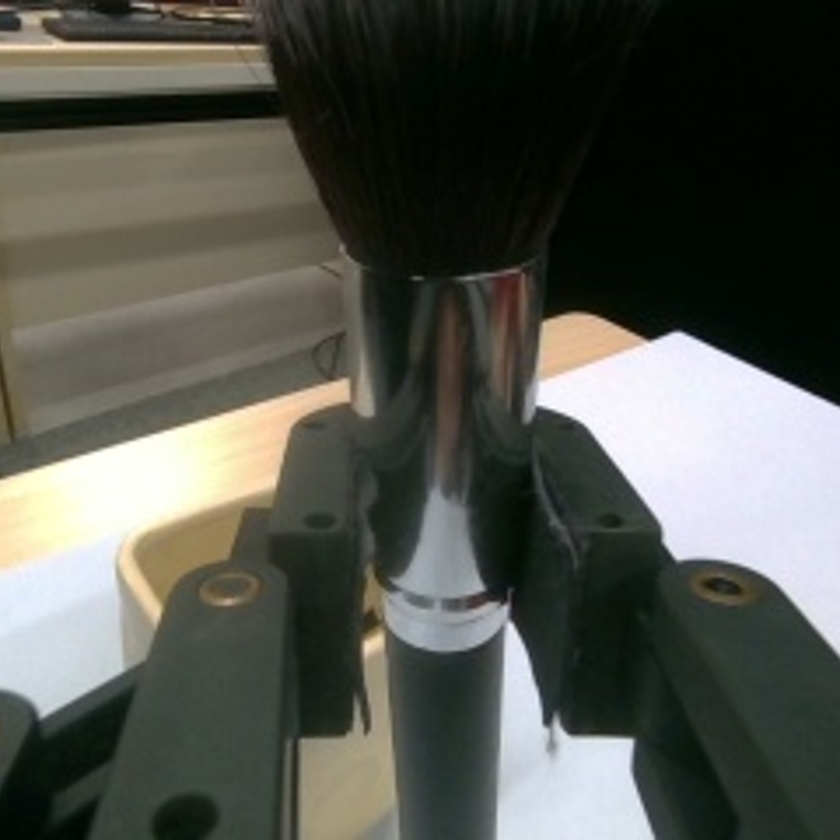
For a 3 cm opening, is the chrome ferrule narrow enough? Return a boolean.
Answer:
True
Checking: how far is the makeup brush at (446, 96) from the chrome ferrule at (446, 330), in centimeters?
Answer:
2.2 cm.
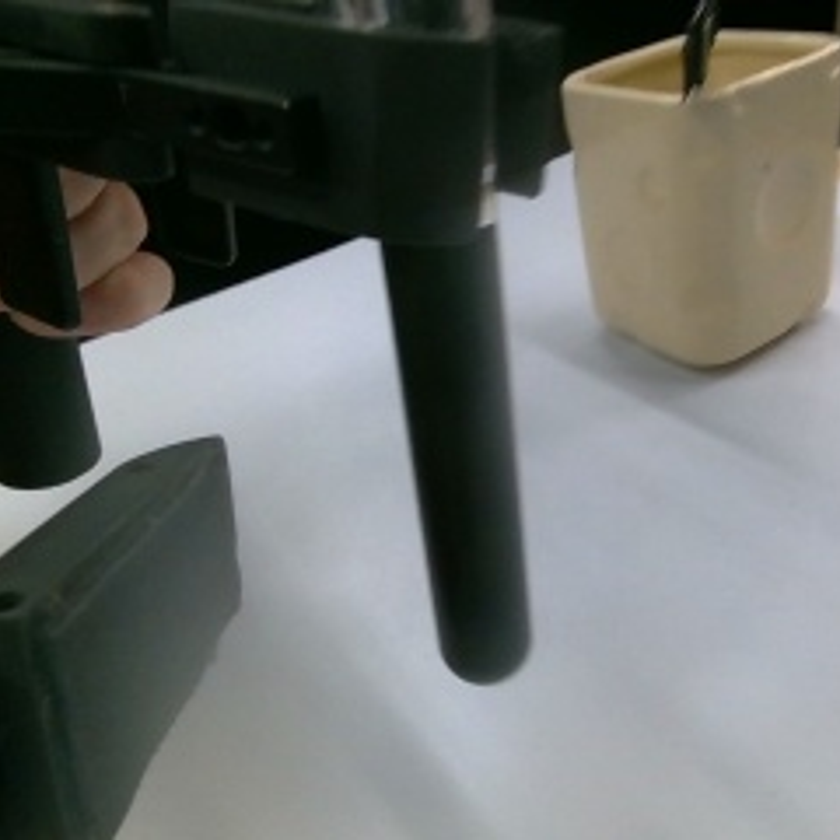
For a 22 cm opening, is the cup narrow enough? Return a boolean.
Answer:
True
